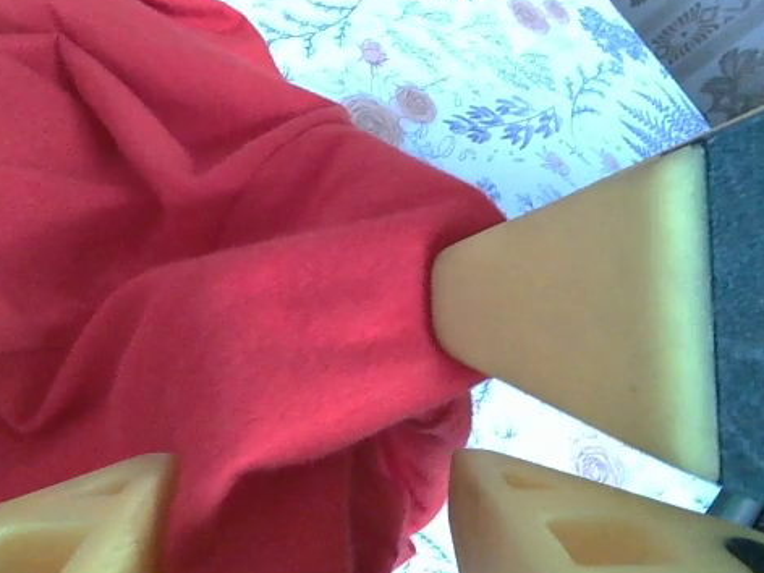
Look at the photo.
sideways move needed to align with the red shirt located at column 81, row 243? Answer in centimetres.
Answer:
About 6.7cm left.
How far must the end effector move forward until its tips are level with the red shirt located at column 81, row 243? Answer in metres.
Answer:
Approximately 0.096m.
